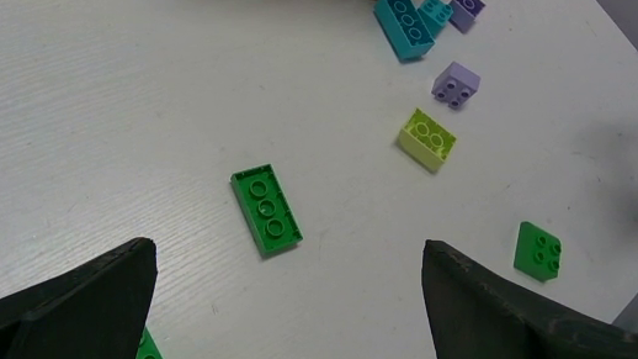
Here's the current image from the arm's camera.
- As seen in the photo, which lies farther from the camera: the lilac brick at 456,85 or the dark green brick at 256,185?
- The lilac brick.
- In this image, is the lilac brick at 456,85 narrower than 0.8 inches?
- No.
- Length of the straight line joining the lilac brick at 456,85 and the dark green brick at 256,185? Round it. Write numbers in words.
- Nine inches.
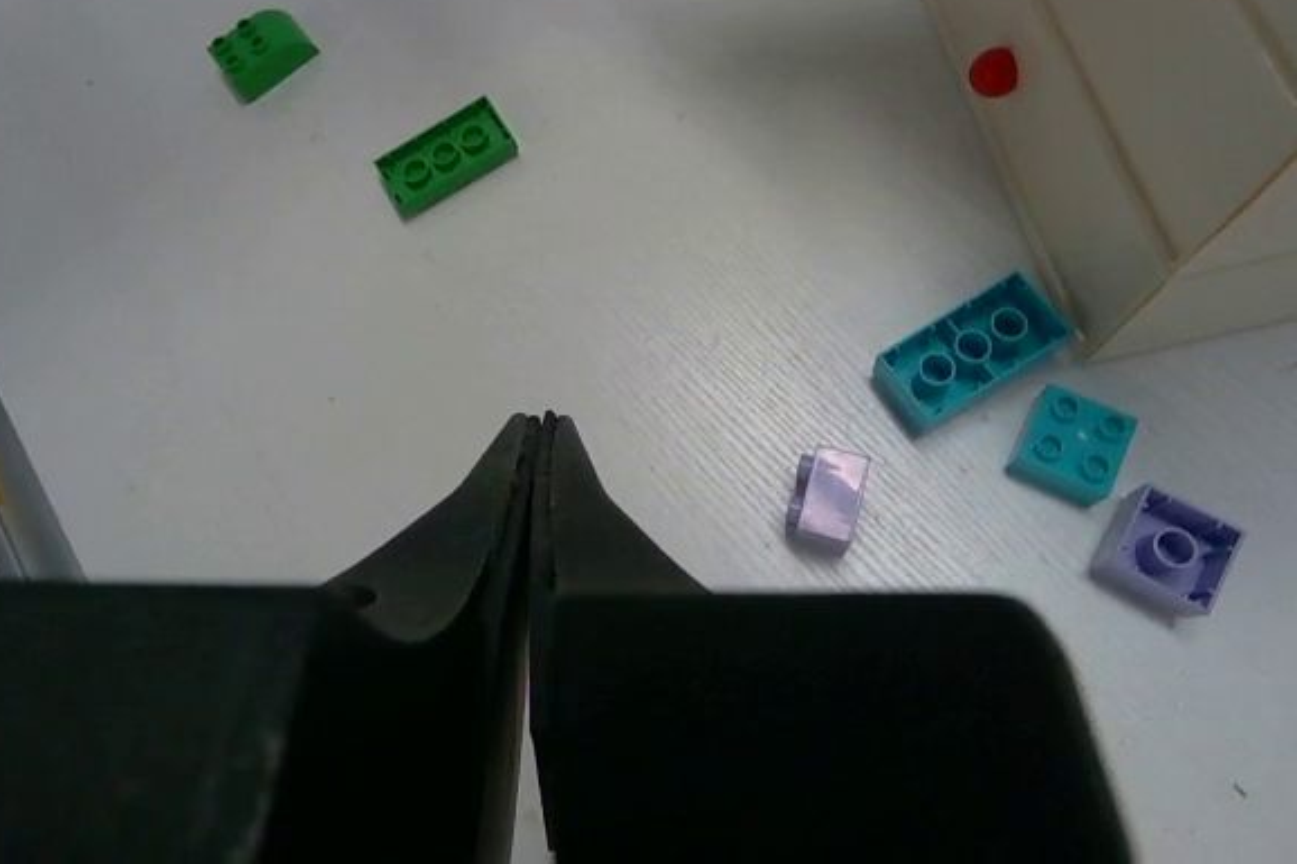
- In this image, is the teal-blue plastic brick at 1006,331 narrower than 2 inches?
- Yes.
- Length of the straight line joining the teal-blue plastic brick at 1006,331 and the small lilac plastic brick at 1165,550? Round it. Write numbers in words.
- Four inches.
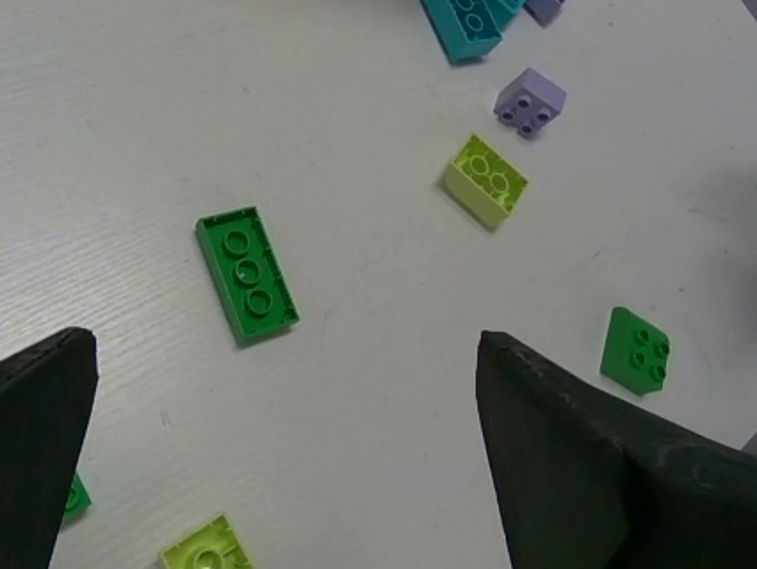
- Length of the straight line joining the lilac brick at 531,100 and the dark green brick at 259,305? Round it. Write numbers in words.
- Nine inches.
